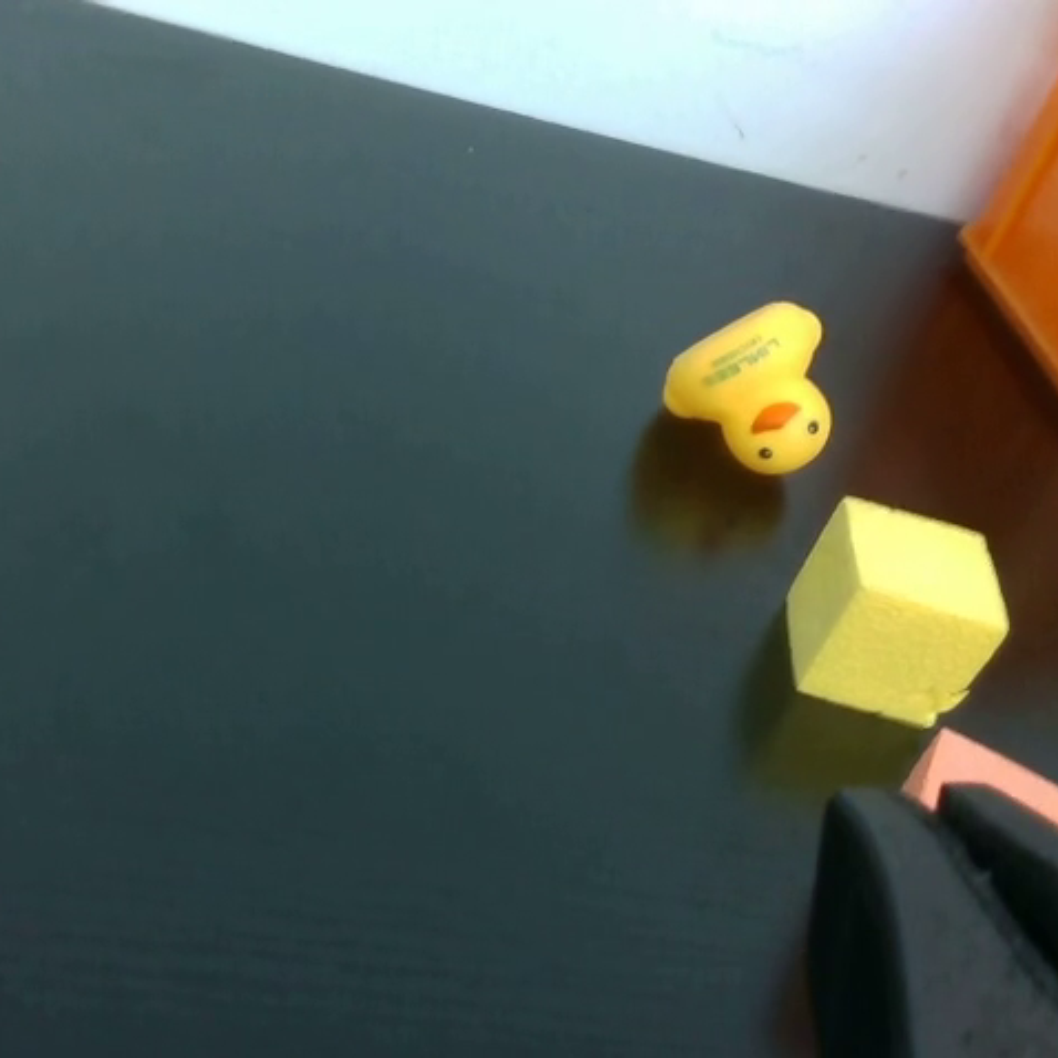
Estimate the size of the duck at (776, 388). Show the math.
True size ~ 4.5 cm
Opposite edges: (706, 337), (831, 428)
Apparent size = sqrt((831 - 706)**2 + (428 - 337)**2) = 155 px
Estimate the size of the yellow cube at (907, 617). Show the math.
True size ~ 5.4 cm
Opposite edges: (794, 584), (1000, 645)
Apparent size = sqrt((1000 - 794)**2 + (645 - 584)**2) = 215 px
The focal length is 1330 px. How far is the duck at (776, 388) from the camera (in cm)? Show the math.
Depth = focal length * true size / apparent size = 1330 * 4.5 / 155 = 38.6 cm
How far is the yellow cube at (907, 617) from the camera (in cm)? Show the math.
Depth = focal length * true size / apparent size = 1330 * 5.4 / 215 = 33.4 cm
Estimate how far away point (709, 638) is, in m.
0.342
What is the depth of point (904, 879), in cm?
9.3
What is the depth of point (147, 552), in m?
0.317
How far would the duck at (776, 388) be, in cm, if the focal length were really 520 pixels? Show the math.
Depth = focal length * true size / apparent size = 520 * 4.5 / 155 = 15.1 cm
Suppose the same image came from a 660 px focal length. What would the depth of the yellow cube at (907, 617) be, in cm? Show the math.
Depth = focal length * true size / apparent size = 660 * 5.4 / 215 = 16.6 cm
